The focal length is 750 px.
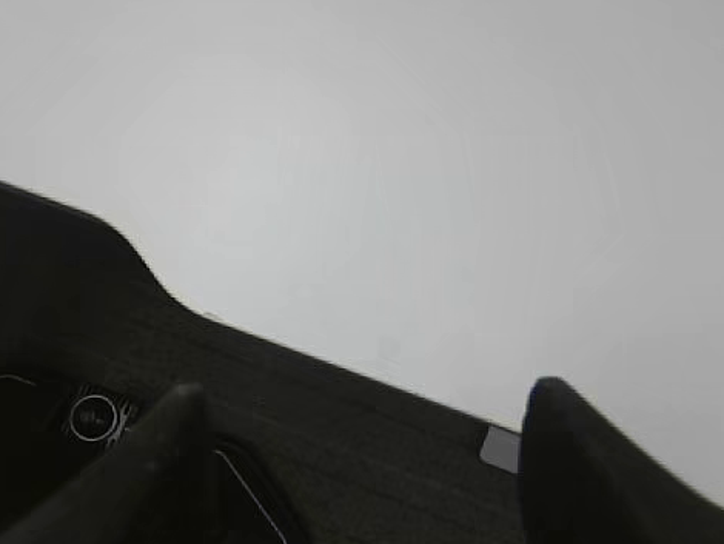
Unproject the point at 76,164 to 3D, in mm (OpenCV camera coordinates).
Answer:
(-119, -45, 320)

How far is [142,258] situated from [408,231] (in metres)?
0.110

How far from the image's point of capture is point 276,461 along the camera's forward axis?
96.5 cm

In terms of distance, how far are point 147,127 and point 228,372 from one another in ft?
2.272

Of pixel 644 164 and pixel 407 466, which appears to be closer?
pixel 644 164

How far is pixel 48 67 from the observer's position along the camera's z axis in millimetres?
330

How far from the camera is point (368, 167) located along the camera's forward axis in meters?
0.321

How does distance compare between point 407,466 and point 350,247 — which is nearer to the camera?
point 350,247

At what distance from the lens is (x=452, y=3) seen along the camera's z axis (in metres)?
0.337

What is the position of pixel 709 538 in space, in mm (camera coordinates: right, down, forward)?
(35, 27, 75)

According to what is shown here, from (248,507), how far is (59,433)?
0.231 m

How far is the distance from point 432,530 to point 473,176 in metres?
0.733

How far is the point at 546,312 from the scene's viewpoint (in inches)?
12.10

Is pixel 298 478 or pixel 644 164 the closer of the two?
pixel 644 164

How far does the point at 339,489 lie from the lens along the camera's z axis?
960 mm

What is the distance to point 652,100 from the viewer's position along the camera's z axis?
0.328 metres

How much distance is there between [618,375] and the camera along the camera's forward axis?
302mm

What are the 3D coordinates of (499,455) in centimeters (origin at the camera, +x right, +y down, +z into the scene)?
(17.7, 23.6, 96.8)

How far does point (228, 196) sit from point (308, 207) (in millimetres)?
34

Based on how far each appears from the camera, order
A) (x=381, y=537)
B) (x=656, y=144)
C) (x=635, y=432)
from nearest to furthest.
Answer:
(x=635, y=432) < (x=656, y=144) < (x=381, y=537)

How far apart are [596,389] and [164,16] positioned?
9.55 inches

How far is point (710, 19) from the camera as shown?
0.336 m

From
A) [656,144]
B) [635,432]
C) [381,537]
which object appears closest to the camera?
[635,432]
